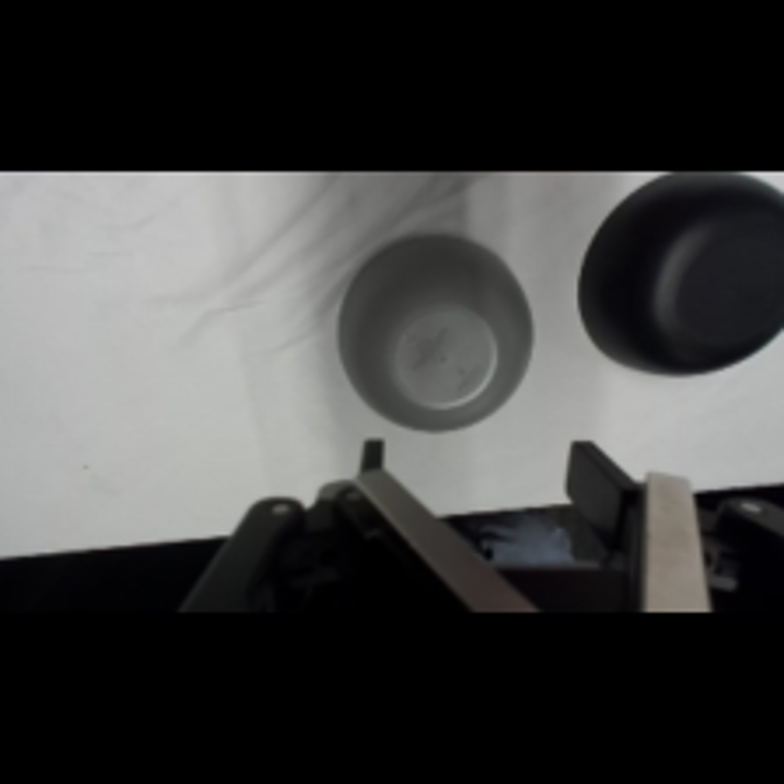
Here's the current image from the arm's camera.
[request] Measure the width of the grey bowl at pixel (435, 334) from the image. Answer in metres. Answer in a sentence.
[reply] Edge to edge, the grey bowl at pixel (435, 334) spans 0.158 m.
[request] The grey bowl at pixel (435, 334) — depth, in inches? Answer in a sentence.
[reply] Relative to the camera, the grey bowl at pixel (435, 334) sits at a depth of 12.7 in.
